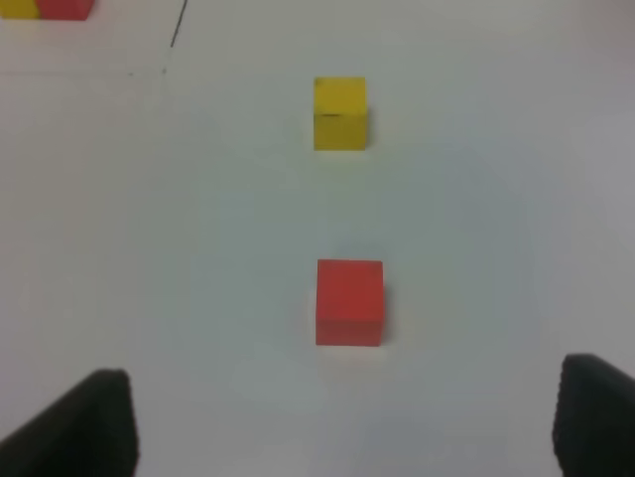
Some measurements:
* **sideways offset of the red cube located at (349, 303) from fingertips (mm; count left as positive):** -22
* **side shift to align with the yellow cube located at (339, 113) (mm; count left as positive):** -23
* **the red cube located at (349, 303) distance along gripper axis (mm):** 214
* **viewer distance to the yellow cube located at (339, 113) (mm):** 448
